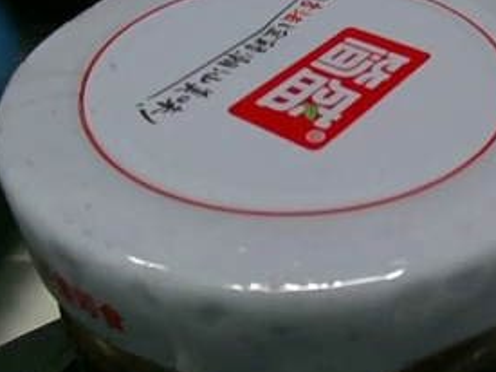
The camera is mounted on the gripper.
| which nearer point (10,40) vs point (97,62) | point (97,62) |
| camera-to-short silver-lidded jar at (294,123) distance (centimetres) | 7.2 |
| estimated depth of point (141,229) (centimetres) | 6.3 |
